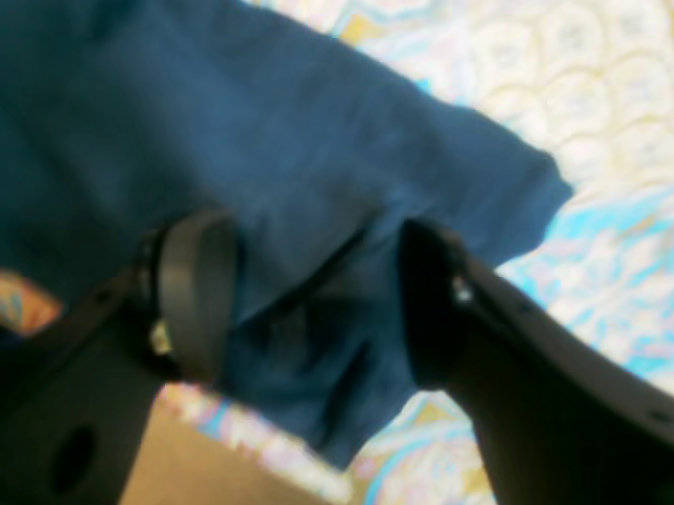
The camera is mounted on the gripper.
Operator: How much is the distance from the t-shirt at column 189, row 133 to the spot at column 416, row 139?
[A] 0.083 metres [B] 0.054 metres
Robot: A
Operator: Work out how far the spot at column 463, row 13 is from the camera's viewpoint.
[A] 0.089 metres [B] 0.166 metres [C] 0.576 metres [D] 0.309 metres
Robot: B
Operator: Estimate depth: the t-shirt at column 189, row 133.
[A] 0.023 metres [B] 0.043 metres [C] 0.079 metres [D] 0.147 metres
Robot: D
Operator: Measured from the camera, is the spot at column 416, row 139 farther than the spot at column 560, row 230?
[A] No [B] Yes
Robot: A
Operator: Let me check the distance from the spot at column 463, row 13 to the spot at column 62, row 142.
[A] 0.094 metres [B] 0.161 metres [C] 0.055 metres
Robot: B
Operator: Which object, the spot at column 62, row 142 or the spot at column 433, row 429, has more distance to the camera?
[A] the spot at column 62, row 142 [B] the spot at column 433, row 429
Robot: B
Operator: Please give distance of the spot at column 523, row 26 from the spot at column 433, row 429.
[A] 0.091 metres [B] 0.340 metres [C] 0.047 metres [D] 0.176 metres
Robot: D
